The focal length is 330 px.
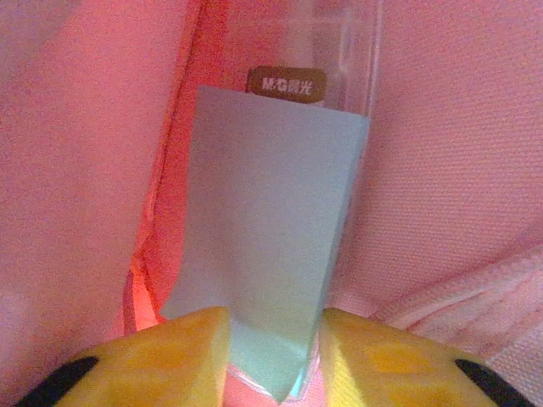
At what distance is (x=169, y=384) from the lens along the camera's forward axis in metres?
0.06

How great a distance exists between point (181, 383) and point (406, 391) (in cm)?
3.9

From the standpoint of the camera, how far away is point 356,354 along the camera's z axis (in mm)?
66

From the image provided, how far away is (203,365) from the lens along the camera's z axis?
6.5 cm

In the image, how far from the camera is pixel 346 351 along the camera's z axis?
68mm

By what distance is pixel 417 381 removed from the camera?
0.190ft

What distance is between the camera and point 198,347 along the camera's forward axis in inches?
2.70

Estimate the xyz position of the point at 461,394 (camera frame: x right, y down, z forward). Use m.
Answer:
(0.032, 0.032, 0.054)

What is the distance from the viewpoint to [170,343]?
71 millimetres

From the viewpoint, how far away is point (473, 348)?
0.08 meters

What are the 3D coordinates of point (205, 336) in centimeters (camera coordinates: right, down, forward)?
(-1.4, 2.9, 7.3)

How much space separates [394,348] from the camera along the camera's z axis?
7.0cm

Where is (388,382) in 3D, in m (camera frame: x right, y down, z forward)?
(0.021, 0.031, 0.057)
